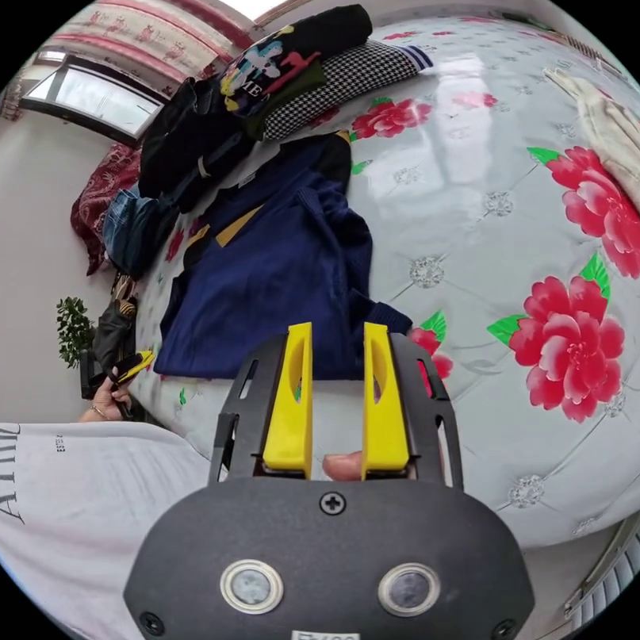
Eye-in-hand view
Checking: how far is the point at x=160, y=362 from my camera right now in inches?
Close to 16.8 inches.
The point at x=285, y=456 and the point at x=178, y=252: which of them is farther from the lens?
Probably the point at x=178, y=252.
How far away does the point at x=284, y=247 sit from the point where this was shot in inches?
The depth is 11.1 inches.
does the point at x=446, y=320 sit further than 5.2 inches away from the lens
yep
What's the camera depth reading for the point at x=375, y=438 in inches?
Around 2.4 inches.
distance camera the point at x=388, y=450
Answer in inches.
Depth: 2.3 inches.
